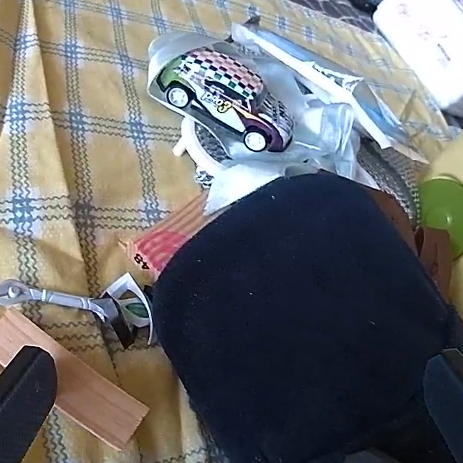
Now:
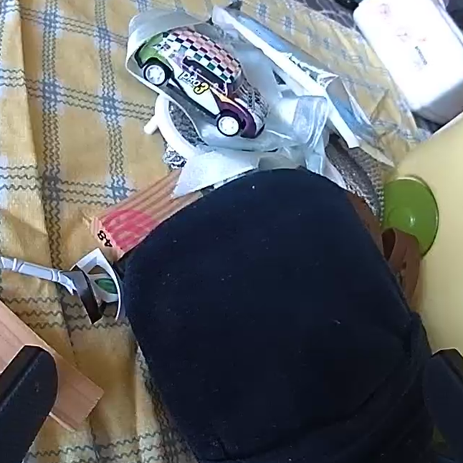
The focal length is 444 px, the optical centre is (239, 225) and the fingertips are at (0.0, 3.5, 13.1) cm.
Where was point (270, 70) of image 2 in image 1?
[294, 81]
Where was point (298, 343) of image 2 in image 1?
[337, 348]
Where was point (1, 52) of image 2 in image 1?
[25, 87]
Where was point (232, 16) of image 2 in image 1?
[252, 32]
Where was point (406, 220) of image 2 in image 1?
[443, 219]
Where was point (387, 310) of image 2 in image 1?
[423, 307]
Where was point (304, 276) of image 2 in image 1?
[339, 281]
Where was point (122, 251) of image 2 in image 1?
[158, 272]
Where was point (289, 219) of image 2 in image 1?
[315, 224]
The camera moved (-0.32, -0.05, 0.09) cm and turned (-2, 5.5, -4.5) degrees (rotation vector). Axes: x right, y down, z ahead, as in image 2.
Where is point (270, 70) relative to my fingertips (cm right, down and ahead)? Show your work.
Same point in image 1: (294, 81)
Lens distortion: small
Corrected for the turn = (294, 81) rotated by (2, -5.5, 4.5) degrees = (263, 68)
Shift in x = 263 - 270 = -7 px, too small to triangulate
Estimated depth: about 22.4 cm
Right of the camera: about 1.6 cm
Down from the camera: about -8.2 cm
From the fingertips = (right, down, depth) - fingertips = (1.6, -8.2, 22.4) - (0.0, 3.5, 13.1) = (1.6, -11.7, 9.3) cm
Between the fingers? no
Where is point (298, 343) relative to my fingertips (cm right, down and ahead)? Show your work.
Same point in image 1: (337, 348)
Lens distortion: too large to triangulate
Estimated depth: about 14.7 cm
Right of the camera = (x - centre x) * depth / focal length = (298 - 239) * 14.7 / 444 = 2.0 cm
Down from the camera = (y - centre y) * depth / focal length = (343 - 225) * 14.7 / 444 = 3.9 cm
From the fingertips = (right, down, depth) - fingertips = (2.0, 3.9, 14.7) - (0.0, 3.5, 13.1) = (2.0, 0.4, 1.6) cm
Between the fingers? maybe
